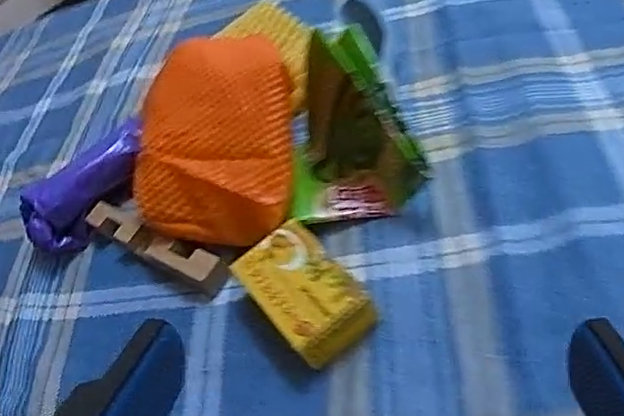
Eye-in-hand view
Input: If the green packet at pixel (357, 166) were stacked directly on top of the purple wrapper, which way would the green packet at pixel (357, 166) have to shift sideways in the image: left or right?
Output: left
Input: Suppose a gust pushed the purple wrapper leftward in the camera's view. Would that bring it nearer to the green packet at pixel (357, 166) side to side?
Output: no
